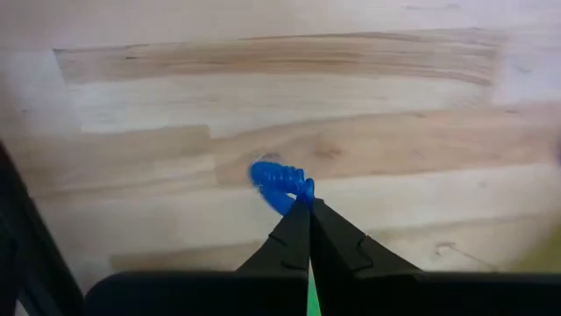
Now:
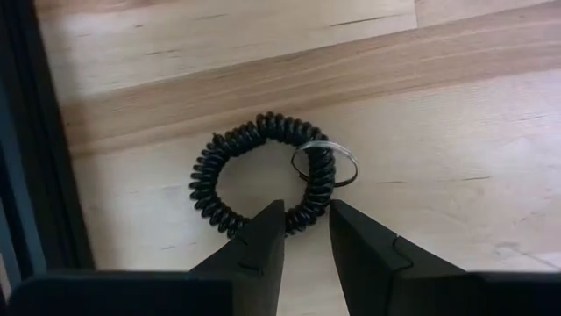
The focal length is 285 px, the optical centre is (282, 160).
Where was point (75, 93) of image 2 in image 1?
out of view
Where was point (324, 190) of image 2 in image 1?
moved
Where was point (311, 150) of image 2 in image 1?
moved
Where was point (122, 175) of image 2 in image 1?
out of view
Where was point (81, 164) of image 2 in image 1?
out of view
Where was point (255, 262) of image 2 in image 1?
on the gripper
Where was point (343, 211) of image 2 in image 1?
on the gripper
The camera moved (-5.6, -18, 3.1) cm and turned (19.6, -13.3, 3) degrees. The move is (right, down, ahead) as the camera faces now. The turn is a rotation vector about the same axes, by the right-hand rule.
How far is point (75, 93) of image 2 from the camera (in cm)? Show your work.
Match in image 1: out of view, so can't triangulate
Depth by eye ≈ 11.9 cm
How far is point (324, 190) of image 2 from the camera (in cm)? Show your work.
Match in image 1: it moved, so can't triangulate
Depth by eye ≈ 10.3 cm
